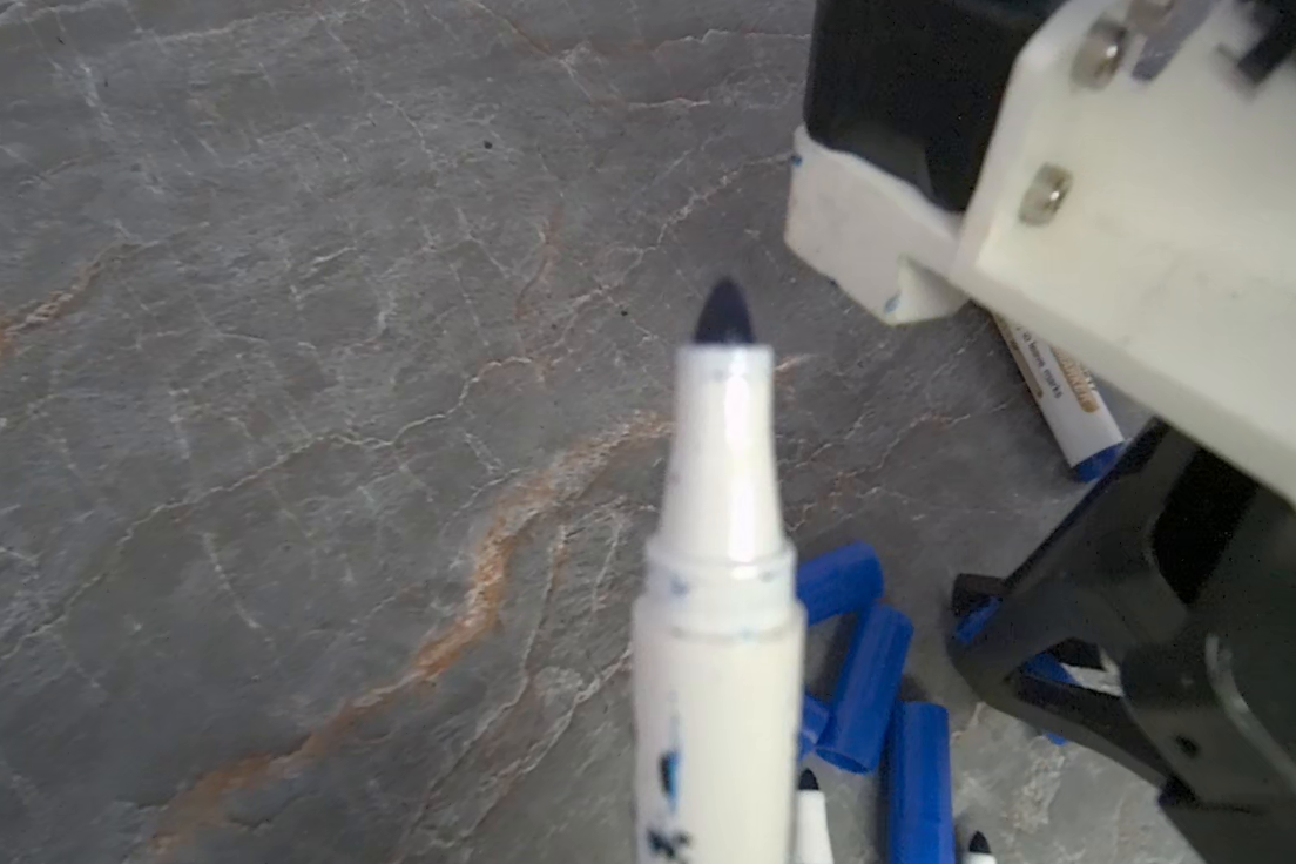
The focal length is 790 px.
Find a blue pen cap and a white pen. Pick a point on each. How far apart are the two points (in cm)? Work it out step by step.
Blue pen cap: at (852, 738), depth ≈ 16.9 cm
White pen: at (720, 621), depth ≈ 5.6 cm
Difference across the image ≈ 4.9 cm
Depth difference = 16.9 − 5.6 = 11.3 cm
Distance = √(difference across the image² + depth difference²) = √(4.9² + 11.3²) = 12.3 cm
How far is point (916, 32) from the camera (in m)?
0.10
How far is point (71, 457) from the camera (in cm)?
16.1
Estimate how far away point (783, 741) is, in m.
0.06
